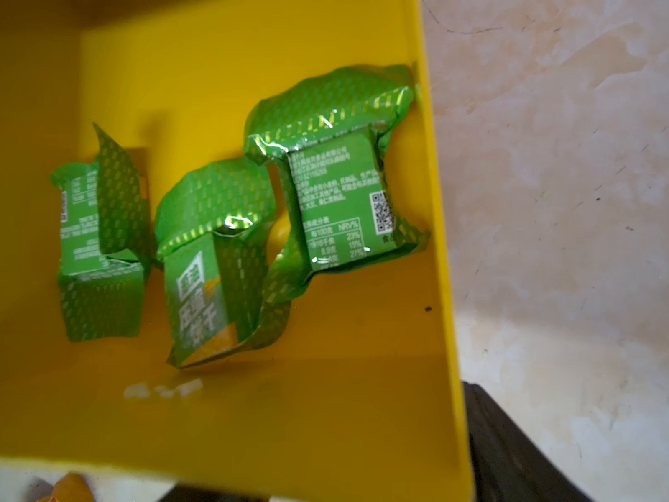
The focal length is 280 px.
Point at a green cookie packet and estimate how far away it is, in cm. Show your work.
Pixel: (321, 129)
Opposite edges: (323, 75), (349, 270)
Size in pixels = sqrt((349 - 323)^2 + (270 - 75)^2) = 197 px
Physical size: about 7.8 cm
Depth = focal length * physical size / size in pixels = 280 * 7.8 / 197 = 11.1 cm
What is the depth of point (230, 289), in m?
0.117
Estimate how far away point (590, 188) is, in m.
0.169
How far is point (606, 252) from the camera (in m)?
0.163
